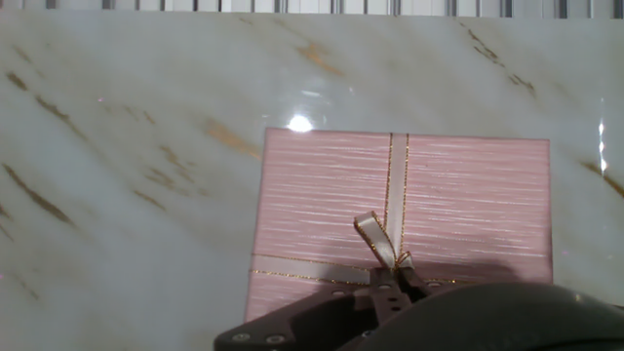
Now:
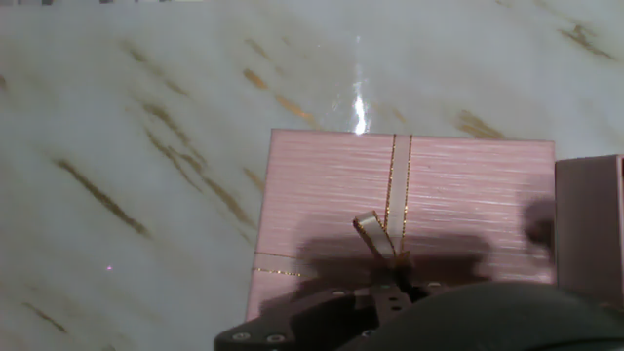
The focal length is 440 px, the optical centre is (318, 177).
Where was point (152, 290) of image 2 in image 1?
out of view
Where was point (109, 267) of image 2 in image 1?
out of view
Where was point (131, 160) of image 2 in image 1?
out of view
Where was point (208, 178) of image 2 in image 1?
out of view
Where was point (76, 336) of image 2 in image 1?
out of view
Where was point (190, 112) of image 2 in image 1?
out of view
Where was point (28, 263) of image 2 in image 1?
out of view
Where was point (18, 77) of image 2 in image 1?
out of view
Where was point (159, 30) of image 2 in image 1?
out of view
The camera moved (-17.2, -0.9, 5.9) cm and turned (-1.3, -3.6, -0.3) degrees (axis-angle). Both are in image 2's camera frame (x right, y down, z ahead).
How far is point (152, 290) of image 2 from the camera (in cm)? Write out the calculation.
Match in image 1: out of view, so can't triangulate
Depth ≈ 29.8 cm
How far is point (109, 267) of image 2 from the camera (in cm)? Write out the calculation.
Match in image 1: out of view, so can't triangulate
Depth ≈ 30.1 cm
